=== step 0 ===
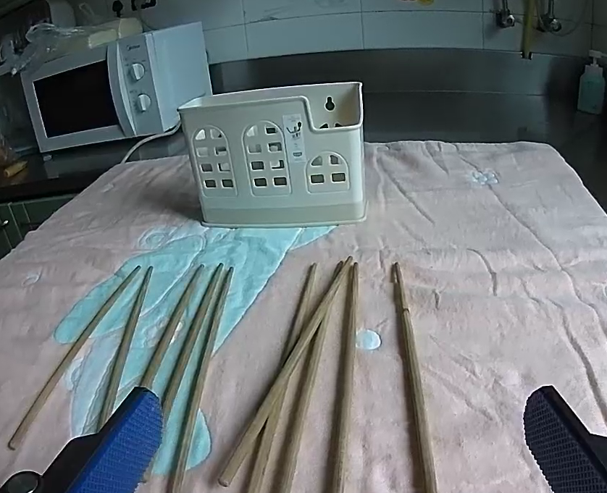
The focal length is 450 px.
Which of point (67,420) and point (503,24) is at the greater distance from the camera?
Point (503,24)

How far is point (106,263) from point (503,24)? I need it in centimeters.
About 110.9 cm

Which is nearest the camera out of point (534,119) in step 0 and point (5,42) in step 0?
Point (534,119) in step 0

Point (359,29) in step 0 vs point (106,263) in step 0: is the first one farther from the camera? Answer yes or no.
Yes

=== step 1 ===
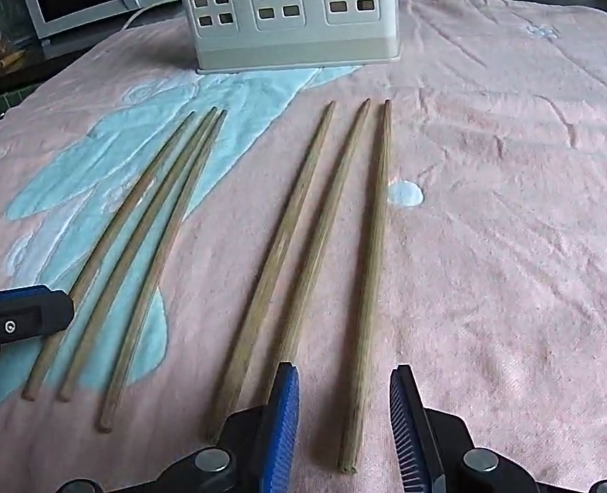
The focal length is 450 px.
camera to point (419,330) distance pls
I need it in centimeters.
About 16.6 cm

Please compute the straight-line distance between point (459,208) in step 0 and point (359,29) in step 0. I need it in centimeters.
About 83.7 cm

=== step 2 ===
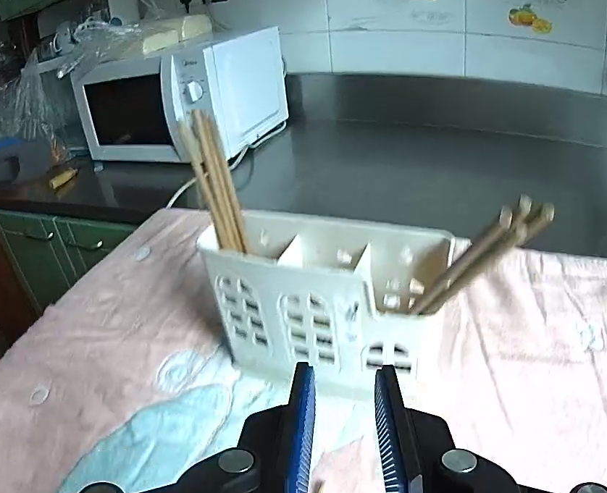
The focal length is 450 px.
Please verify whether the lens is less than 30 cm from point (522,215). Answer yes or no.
Yes

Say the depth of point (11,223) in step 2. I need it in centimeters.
About 105.0 cm

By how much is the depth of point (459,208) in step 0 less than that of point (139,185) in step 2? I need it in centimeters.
41.2 cm

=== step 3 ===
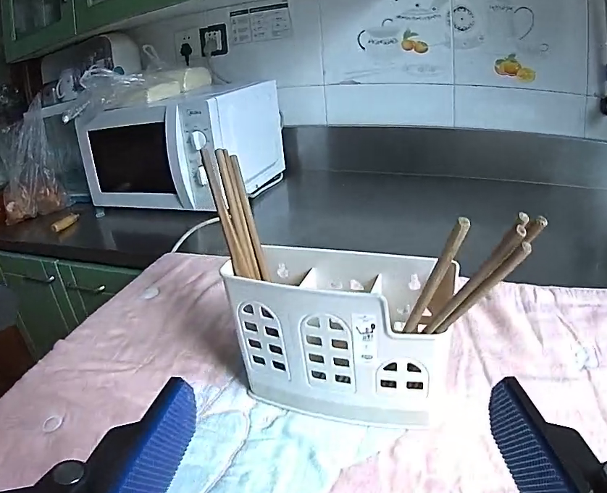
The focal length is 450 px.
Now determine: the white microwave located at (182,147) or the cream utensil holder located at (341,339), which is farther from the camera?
The white microwave

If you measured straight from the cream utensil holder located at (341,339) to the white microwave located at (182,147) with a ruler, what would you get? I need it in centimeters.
About 66.4 cm

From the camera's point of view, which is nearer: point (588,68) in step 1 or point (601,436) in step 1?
Point (601,436) in step 1

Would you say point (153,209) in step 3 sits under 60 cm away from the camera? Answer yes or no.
No

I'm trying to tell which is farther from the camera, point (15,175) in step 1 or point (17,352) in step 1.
Point (15,175) in step 1

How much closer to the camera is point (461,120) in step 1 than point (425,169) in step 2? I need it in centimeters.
52.5 cm

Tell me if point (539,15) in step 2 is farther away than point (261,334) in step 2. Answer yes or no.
Yes

